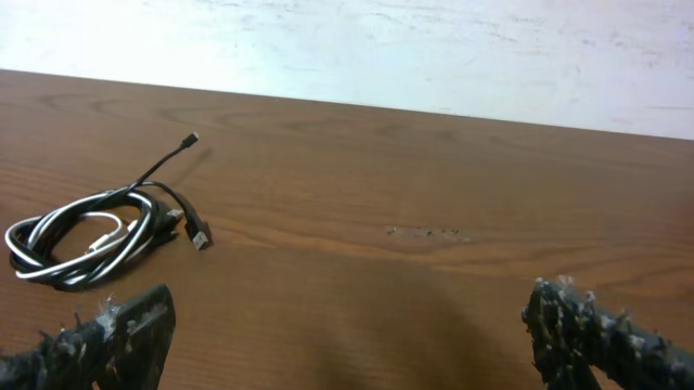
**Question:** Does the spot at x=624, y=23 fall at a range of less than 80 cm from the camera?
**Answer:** yep

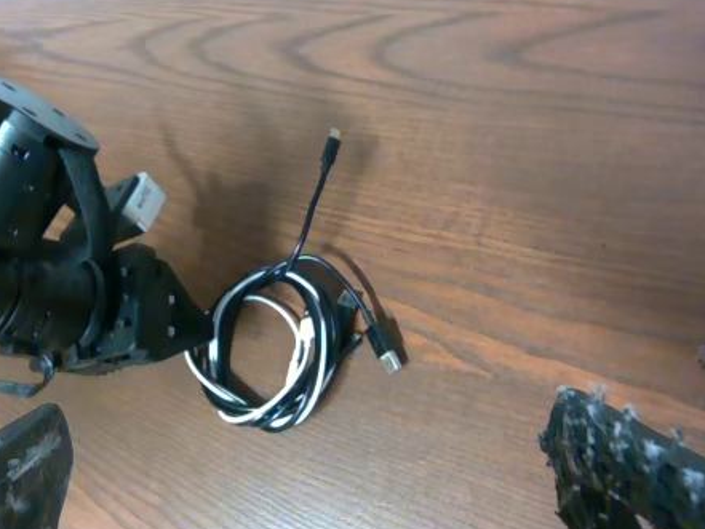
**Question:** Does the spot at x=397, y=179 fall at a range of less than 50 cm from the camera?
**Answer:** yep

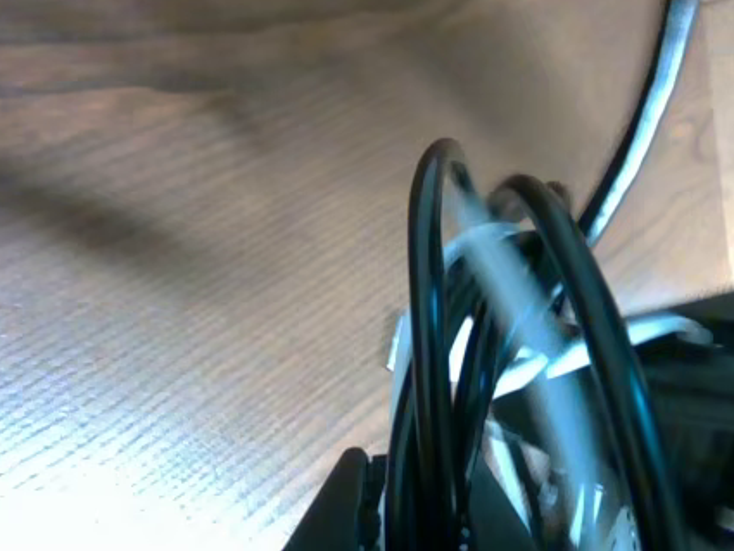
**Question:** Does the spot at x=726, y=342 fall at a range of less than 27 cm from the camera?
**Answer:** yep

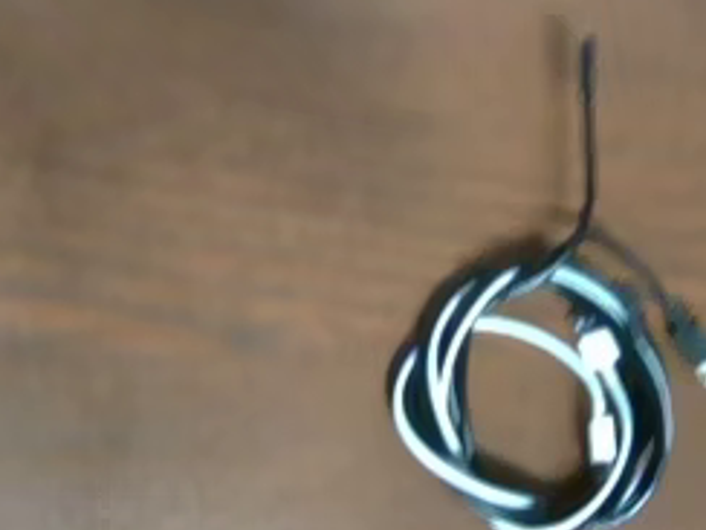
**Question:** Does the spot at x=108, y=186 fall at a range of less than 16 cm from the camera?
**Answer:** nope

